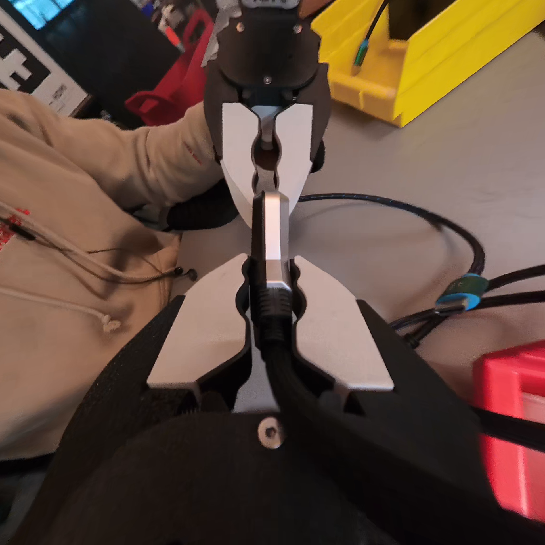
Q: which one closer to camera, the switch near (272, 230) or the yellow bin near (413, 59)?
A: the switch
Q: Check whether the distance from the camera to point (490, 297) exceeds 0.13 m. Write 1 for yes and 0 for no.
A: 1
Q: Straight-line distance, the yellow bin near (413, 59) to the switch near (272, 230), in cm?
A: approx. 28.0 cm
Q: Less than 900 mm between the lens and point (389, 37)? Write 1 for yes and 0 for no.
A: 1
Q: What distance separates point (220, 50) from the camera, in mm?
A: approx. 162 mm
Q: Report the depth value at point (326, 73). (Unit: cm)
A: approx. 16.7 cm
